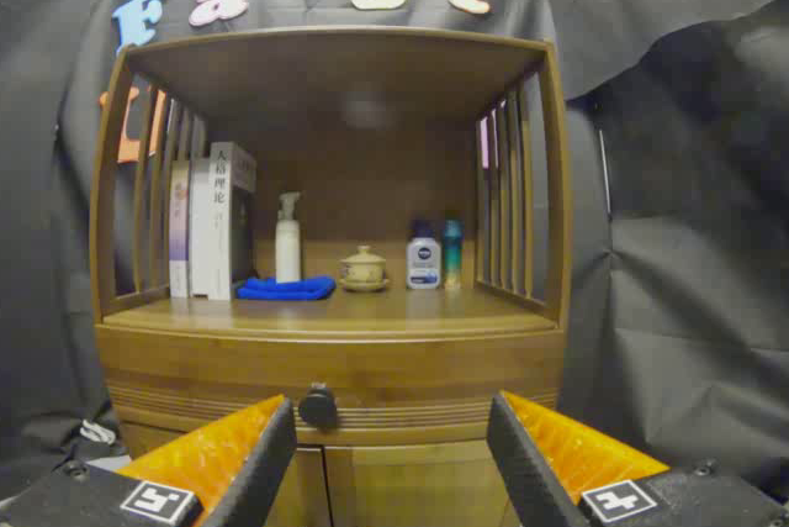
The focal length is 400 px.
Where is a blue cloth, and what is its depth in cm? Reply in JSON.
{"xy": [263, 290], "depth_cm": 58.2}
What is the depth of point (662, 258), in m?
0.828
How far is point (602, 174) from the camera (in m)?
1.017
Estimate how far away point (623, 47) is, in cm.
75.4
